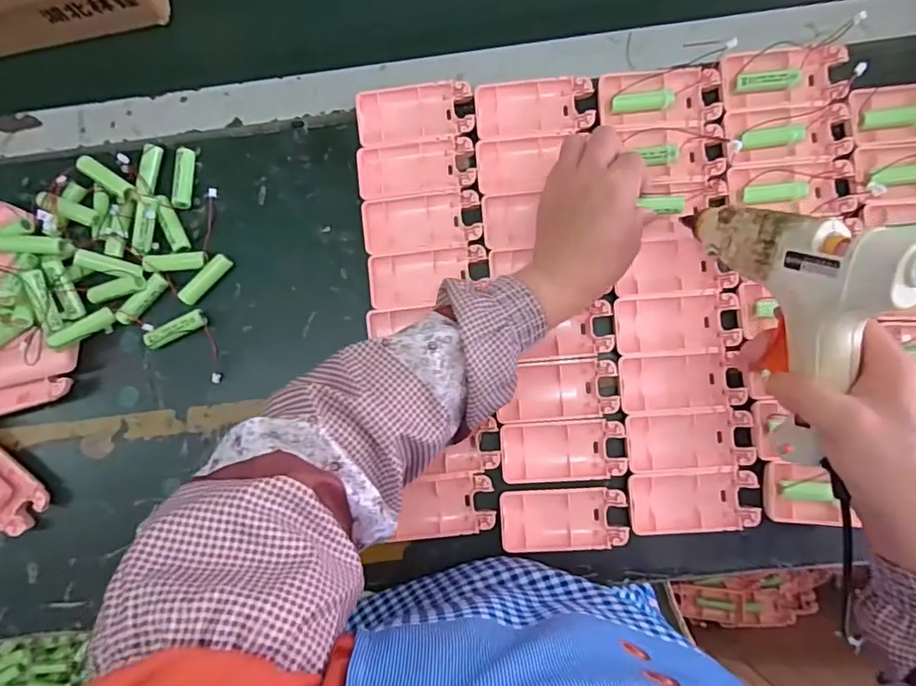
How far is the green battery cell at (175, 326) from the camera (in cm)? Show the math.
Opposite edges: (144, 345), (205, 315)
Physical size ≈ 5.5 cm
Apparent size = √((205 - 144)² + (345 - 315)²) = 68 px
Focal length ≈ 560 px
Distance from the camera = focal length × physical size / apparent size = 560 × 5.5 / 68 = 45.3 cm
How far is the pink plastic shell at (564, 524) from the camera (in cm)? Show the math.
Opposite edges: (500, 533), (629, 527)
Physical size ≈ 9.7 cm
Apparent size = √((629 - 500)² + (533 - 527)²) = 129 px
Distance from the camera = focal length × physical size / apparent size = 560 × 9.7 / 129 = 42.1 cm
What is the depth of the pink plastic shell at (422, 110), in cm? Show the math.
Opposite edges: (355, 110), (472, 95)
Physical size ≈ 9.6 cm
Apparent size = √((472 - 355)² + (110 - 95)²) = 118 px
Distance from the camera = focal length × physical size / apparent size = 560 × 9.6 / 118 = 45.6 cm
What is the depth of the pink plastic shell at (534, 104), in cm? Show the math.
Opposite edges: (475, 122), (595, 111)
Physical size ≈ 9.7 cm
Apparent size = √((595 - 475)² + (122 - 111)²) = 121 px
Distance from the camera = focal length × physical size / apparent size = 560 × 9.7 / 121 = 44.9 cm
